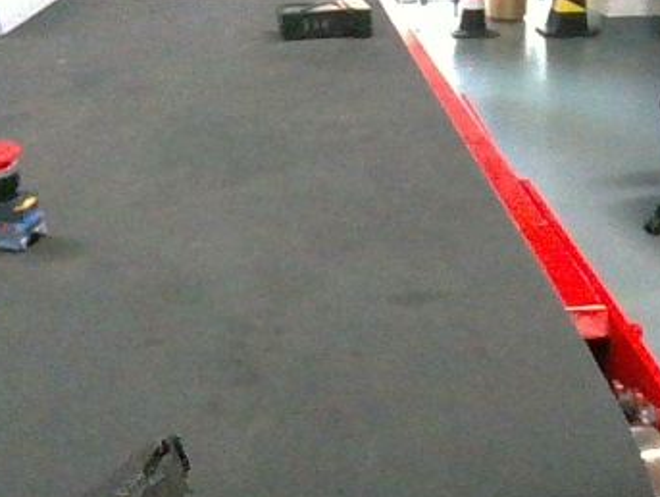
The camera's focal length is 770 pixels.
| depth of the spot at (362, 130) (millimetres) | 870 |
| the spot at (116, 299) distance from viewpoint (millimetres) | 568 |
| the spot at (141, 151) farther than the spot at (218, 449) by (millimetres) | 412 |
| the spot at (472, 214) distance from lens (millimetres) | 668 |
